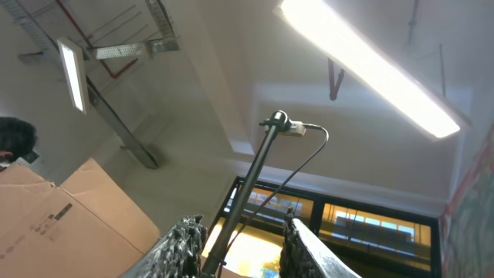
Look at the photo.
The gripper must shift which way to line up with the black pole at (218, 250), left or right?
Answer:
Left.
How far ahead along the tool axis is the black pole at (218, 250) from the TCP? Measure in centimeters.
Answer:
Around 17.4 cm.
